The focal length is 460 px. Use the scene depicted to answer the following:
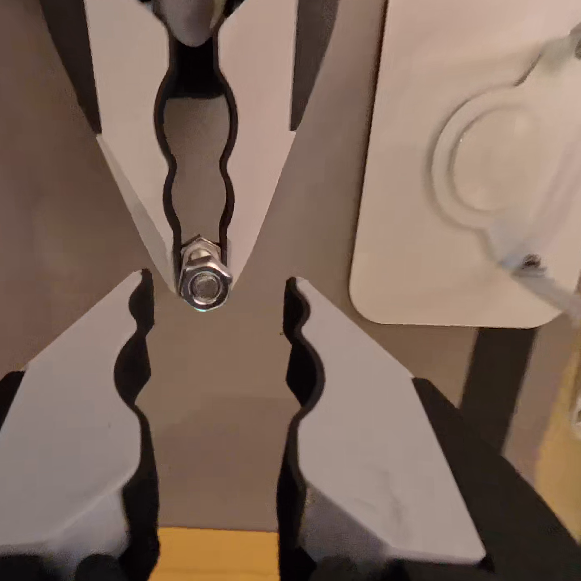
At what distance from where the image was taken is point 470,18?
311 mm

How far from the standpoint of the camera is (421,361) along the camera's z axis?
363 mm

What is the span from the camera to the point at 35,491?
6.2 centimetres

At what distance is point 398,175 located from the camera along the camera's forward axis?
323mm

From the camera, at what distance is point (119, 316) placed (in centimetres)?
10.5

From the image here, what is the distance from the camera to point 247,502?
14.09 inches

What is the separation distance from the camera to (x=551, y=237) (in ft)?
1.171

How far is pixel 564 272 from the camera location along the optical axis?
0.367 m

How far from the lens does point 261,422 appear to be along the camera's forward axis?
1.131ft
